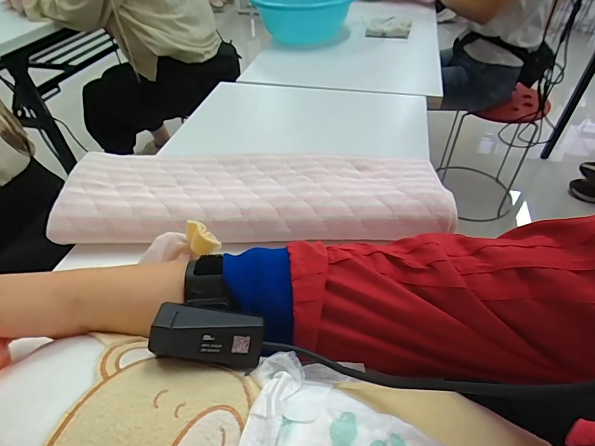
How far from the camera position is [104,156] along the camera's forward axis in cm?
45.2

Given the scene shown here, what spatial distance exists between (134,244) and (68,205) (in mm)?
82

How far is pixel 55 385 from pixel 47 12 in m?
1.254

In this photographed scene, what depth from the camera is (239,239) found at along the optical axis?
390mm

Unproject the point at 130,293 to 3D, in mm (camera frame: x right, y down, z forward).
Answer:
(-120, 50, 259)

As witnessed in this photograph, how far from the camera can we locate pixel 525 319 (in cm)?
21.7

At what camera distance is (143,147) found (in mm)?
1772

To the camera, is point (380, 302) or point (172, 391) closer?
point (172, 391)

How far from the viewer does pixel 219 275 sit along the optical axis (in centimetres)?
26.4

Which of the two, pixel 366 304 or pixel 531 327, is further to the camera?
pixel 366 304

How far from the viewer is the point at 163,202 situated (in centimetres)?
39.9

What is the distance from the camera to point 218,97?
76.5 cm

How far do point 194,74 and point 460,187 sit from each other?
119.6 centimetres

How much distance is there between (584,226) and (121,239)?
1.319 feet

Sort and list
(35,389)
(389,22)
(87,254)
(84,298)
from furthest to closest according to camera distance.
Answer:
(389,22)
(87,254)
(84,298)
(35,389)

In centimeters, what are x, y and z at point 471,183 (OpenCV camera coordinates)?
(79.7, -17.9, 165.7)

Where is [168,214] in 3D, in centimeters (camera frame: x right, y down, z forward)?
(-13.9, -0.9, 39.0)

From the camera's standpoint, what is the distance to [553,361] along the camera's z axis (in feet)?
0.704

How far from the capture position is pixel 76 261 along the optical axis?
1.301ft

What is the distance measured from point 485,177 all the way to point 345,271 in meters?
1.716

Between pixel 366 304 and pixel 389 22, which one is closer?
pixel 366 304

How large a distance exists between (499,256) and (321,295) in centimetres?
11.9

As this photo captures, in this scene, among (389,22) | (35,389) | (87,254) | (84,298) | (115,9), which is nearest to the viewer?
(35,389)
